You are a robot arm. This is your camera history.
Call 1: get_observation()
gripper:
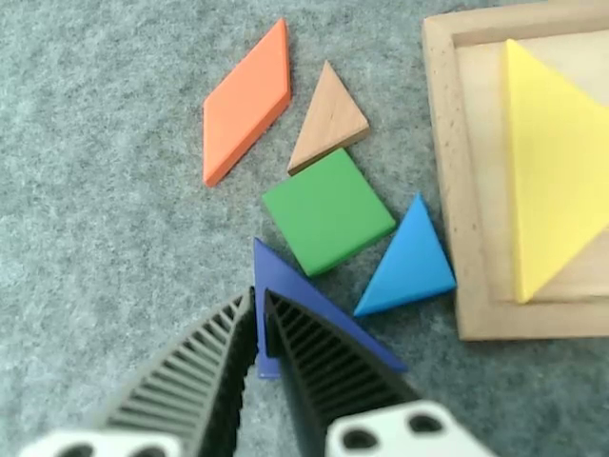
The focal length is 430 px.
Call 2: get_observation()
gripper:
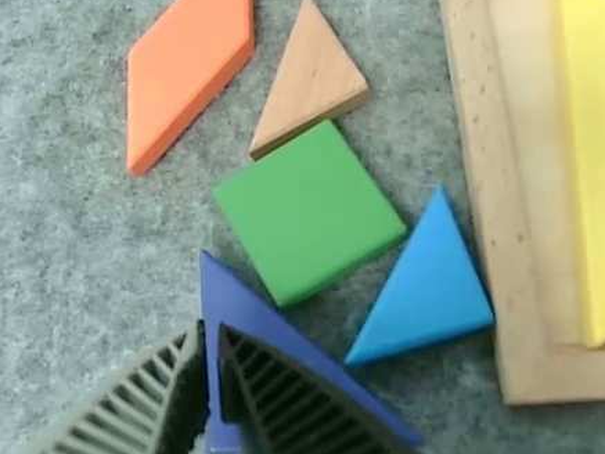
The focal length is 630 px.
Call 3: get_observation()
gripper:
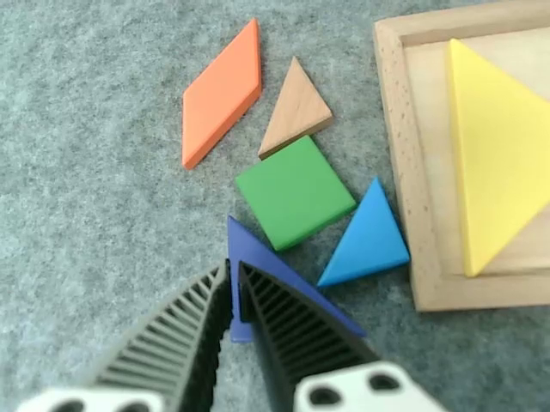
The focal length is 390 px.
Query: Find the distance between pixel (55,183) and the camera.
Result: about 17.6 centimetres
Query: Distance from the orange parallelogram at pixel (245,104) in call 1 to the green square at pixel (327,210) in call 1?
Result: about 5.7 centimetres
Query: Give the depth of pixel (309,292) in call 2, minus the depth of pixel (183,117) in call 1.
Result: -3.3 centimetres
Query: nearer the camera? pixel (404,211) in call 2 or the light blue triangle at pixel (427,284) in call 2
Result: the light blue triangle at pixel (427,284) in call 2
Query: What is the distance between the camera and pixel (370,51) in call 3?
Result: about 17.0 centimetres
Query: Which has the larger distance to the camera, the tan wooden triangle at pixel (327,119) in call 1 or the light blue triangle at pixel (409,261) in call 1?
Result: the tan wooden triangle
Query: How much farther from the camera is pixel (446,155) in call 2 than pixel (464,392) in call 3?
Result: 2.8 centimetres
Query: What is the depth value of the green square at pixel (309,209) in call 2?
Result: about 14.8 centimetres
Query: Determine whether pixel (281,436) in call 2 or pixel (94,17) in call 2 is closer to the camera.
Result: pixel (281,436) in call 2
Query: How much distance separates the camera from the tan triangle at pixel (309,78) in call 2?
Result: about 16.3 centimetres
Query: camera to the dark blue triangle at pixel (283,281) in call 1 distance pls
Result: about 14.3 centimetres
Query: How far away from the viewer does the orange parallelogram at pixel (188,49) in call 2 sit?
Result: about 17.0 centimetres
